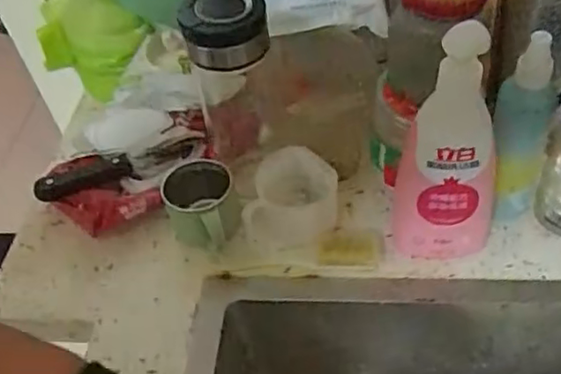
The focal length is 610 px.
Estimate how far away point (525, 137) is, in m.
0.501
